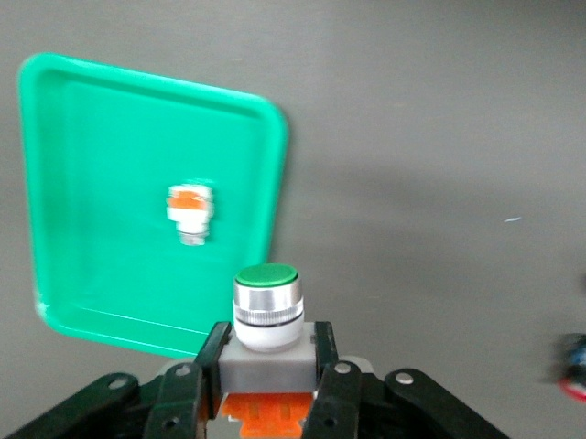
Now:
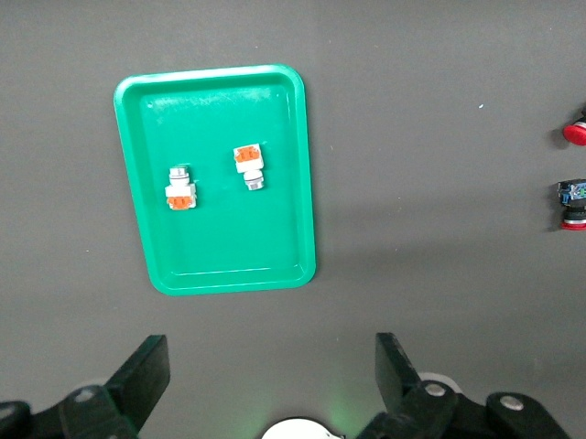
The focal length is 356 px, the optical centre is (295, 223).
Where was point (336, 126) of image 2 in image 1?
[318, 192]
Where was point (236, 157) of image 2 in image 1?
[171, 200]
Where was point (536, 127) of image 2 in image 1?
[572, 263]
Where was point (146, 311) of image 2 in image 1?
[34, 337]
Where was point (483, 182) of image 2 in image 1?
[484, 308]
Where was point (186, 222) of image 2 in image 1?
[100, 252]
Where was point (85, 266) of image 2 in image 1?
out of view
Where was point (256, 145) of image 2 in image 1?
[206, 190]
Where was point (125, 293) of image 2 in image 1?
[11, 311]
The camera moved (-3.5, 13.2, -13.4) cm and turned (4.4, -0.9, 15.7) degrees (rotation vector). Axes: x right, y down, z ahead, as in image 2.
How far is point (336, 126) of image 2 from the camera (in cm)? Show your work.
Same point in image 1: (318, 192)
Lens distortion: small
Without the rotation = (318, 192) rotated by (-4.4, 0.9, -15.7) degrees = (318, 213)
Disparity in y = 213 - 126 = 87 px
Pixels from centre = 213 - 223 = -10 px
Depth = (focal length × move down - pixels from centre × move ahead) / disparity = (356 × 13.2 - (-10) × (-13.4)) / 87 = (4699.2 - 134) / 87 = 4565.2 / 87 = 52.5 cm
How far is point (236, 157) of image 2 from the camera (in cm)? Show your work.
Same point in image 1: (171, 200)
Lens distortion: small
Without the rotation = (171, 200) rotated by (-4.4, 0.9, -15.7) degrees = (179, 261)
Disparity in y = 261 - 157 = 104 px
Pixels from centre = 261 - 223 = 38 px
Depth = (focal length × move down - pixels from centre × move ahead) / disparity = (356 × 13.2 - 38 × (-13.4)) / 104 = (4699.2 - (-509.2)) / 104 = 5208.4 / 104 = 50.1 cm
